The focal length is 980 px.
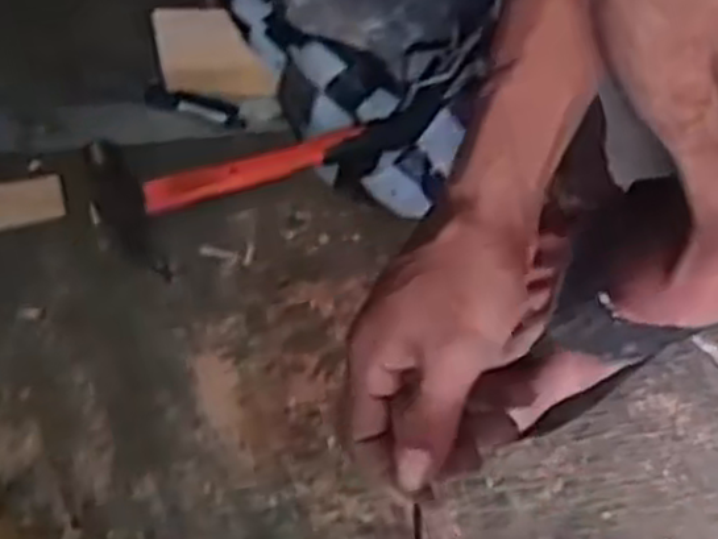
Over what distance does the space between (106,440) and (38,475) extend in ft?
0.14

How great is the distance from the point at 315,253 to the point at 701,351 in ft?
0.82

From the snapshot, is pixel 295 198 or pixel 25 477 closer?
pixel 25 477

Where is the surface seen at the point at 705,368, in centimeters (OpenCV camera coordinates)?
(21.6, 6.2, 61.2)

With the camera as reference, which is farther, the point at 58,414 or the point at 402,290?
the point at 58,414

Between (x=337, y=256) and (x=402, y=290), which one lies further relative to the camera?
(x=337, y=256)

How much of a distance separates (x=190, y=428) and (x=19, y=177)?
20.2 cm

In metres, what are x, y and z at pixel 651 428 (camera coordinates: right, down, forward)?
(0.178, 0.097, 0.599)

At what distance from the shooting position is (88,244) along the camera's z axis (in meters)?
0.62

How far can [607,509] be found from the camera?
1.906 feet

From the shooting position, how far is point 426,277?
412 millimetres

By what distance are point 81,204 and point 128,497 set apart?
0.19m

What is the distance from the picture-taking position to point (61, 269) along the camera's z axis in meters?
0.62

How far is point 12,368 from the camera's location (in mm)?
596

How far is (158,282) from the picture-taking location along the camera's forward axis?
2.038 feet

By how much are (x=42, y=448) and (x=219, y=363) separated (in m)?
0.12

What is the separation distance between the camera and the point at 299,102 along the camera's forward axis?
2.114 feet

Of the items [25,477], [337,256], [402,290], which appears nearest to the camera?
[402,290]

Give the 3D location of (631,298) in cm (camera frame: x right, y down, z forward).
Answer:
(15.2, 1.6, 54.9)

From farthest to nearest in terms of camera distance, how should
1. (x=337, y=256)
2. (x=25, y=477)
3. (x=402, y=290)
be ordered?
(x=337, y=256), (x=25, y=477), (x=402, y=290)

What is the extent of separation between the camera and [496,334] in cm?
41.2

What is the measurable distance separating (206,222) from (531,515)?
27.3 cm

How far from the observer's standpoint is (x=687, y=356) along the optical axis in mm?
613
